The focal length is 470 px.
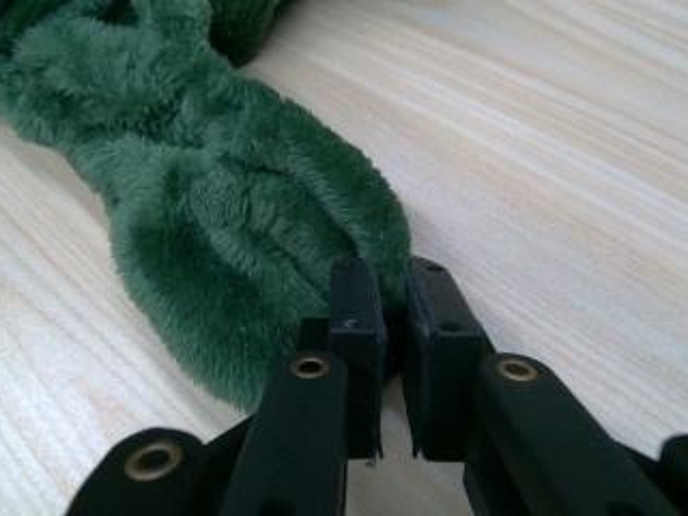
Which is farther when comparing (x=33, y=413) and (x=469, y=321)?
(x=33, y=413)

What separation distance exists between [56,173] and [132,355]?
69 millimetres

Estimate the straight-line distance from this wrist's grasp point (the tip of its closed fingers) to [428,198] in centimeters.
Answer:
3.9

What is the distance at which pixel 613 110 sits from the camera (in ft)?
0.485

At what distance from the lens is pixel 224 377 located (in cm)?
9.1

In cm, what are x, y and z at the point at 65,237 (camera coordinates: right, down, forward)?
(-8.3, -0.6, 13.6)

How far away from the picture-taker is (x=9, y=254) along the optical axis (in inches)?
5.30

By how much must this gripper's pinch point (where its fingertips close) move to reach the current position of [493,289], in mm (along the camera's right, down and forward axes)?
(32, 0, 12)

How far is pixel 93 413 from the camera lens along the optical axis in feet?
0.377

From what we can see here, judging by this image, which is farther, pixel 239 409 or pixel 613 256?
pixel 613 256

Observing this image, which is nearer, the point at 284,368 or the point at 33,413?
the point at 284,368

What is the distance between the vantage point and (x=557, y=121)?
14.7cm

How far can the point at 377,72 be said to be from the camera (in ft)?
0.519

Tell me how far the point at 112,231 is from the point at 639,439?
129 millimetres

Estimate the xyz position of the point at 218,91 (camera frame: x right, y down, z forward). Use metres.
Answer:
(-0.030, -0.040, 0.110)

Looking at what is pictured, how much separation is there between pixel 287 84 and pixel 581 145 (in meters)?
0.096

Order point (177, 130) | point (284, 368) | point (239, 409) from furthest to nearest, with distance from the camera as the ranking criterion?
point (177, 130), point (239, 409), point (284, 368)

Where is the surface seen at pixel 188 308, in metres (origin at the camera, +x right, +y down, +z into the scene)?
(-0.032, 0.010, 0.094)

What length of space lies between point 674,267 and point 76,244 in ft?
0.549

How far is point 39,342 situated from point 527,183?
5.65 inches

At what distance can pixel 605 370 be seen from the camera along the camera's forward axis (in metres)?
0.114

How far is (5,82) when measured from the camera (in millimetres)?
135

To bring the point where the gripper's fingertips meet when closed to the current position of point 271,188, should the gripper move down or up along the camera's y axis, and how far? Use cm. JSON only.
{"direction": "up", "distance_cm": 2.4}

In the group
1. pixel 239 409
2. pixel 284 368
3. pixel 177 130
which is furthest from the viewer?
pixel 177 130

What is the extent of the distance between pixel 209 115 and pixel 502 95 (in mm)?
95

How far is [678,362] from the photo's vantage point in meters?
0.115

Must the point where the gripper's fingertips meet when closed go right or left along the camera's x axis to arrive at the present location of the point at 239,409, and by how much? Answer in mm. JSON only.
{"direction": "left", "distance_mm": 28}
